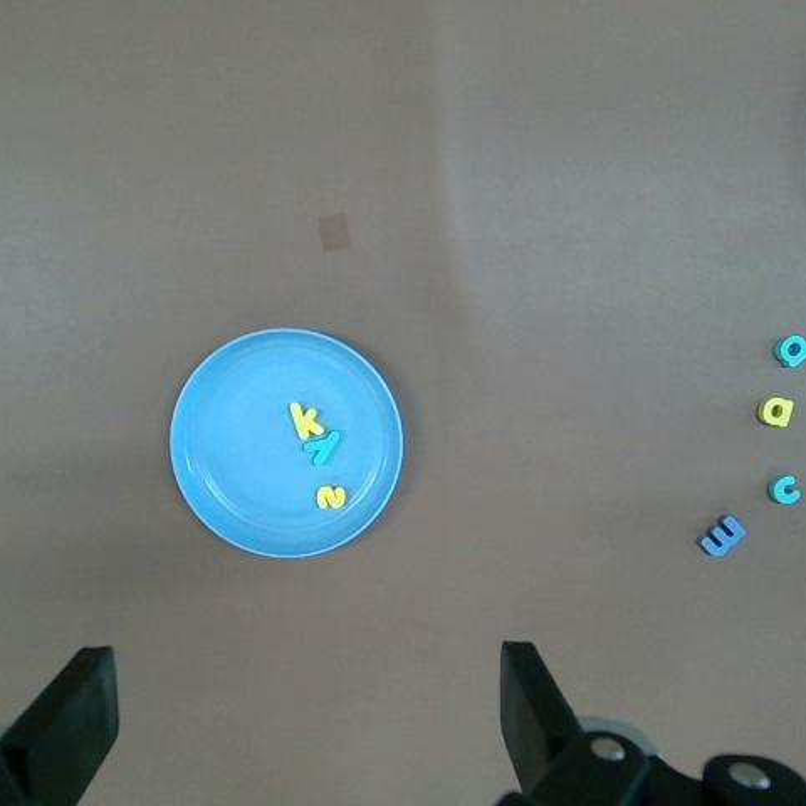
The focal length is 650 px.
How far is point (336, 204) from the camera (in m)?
0.553
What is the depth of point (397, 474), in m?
0.561
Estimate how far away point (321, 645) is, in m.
0.600
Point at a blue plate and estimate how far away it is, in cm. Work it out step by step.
Location: (252, 477)
Edges: (170, 443), (402, 443)
Size in the image = 402 - 170 = 232 px
Actual size ~ 19.8 cm
Distance from the camera = focal length * actual size / size in the image = 650 * 19.8 / 232 = 55.5 cm
